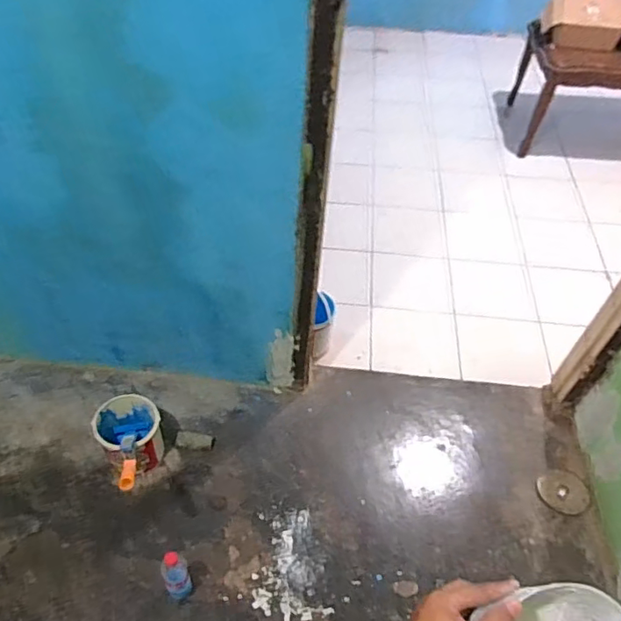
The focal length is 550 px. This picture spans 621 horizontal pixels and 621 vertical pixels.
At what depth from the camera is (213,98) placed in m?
1.23

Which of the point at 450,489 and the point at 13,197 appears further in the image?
the point at 450,489

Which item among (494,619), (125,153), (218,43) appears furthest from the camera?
(125,153)

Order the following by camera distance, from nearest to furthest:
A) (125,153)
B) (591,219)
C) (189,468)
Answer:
(125,153) < (189,468) < (591,219)

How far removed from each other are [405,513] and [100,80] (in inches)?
53.43

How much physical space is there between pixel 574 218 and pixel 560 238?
151 mm

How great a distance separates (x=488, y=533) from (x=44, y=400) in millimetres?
1419

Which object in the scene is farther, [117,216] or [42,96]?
[117,216]

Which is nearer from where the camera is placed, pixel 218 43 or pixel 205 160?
pixel 218 43

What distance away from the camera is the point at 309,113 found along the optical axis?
3.865 feet

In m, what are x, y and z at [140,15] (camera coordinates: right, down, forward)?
(-0.329, -0.550, 1.089)

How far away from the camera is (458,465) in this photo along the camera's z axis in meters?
1.72

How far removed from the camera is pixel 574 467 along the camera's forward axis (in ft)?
5.68

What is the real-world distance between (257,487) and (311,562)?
0.28 metres

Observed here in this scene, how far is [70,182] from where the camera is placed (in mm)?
1381

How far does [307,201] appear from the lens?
4.329 feet

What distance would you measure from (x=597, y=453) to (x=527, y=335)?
59.8 centimetres

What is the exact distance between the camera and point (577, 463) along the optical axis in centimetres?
173.5

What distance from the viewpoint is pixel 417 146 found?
2686mm

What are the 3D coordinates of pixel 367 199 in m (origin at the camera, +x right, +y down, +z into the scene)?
(0.237, -0.474, 2.556)

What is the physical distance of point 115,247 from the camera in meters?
1.54

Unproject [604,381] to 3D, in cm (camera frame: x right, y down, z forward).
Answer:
(83.5, 21.8, 166.1)

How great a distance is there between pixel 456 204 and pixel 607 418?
1.26 m
